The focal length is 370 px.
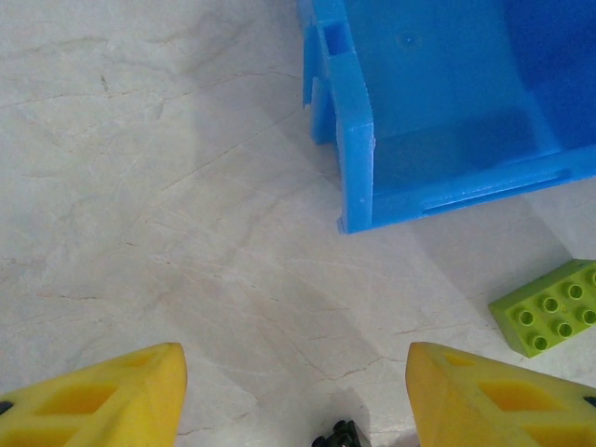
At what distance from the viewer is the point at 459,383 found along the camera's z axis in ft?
0.22

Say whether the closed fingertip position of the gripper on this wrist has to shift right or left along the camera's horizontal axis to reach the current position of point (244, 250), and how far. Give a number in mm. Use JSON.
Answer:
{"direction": "left", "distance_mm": 31}

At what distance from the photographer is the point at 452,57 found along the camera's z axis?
235 mm

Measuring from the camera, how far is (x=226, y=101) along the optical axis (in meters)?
0.24

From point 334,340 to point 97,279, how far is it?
0.16m

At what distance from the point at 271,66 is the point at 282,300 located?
0.15 m

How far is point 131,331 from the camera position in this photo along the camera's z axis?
23.0 centimetres

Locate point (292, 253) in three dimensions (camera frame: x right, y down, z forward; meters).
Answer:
(0.000, 0.018, 0.232)

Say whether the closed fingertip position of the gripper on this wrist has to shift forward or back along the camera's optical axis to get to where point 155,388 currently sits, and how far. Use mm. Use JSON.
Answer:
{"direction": "back", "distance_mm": 18}

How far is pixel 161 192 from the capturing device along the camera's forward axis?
23.6 centimetres

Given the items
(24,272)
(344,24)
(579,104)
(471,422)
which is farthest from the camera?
(24,272)

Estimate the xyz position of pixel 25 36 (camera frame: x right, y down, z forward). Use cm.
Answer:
(-17.9, -12.6, 24.3)

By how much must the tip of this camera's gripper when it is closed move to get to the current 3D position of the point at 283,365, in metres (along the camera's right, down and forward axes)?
(-0.006, 0.053, 0.135)

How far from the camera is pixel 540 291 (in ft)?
0.69

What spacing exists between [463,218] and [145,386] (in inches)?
8.46

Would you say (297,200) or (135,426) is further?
(297,200)

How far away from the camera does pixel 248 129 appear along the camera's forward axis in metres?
0.24

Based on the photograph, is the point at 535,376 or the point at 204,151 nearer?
the point at 535,376

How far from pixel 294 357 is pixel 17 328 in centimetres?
17.8

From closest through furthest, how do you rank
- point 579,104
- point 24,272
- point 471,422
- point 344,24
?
point 471,422 < point 344,24 < point 579,104 < point 24,272

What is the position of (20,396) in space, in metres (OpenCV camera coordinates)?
(-0.049, 0.031, 0.065)

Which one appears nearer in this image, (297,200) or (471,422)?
(471,422)

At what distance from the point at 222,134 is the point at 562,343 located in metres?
0.25

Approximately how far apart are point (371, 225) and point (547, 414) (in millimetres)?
123

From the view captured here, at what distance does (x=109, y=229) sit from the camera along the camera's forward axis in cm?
23.4

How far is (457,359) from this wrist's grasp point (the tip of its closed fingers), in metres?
0.04

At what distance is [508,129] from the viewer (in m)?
0.23
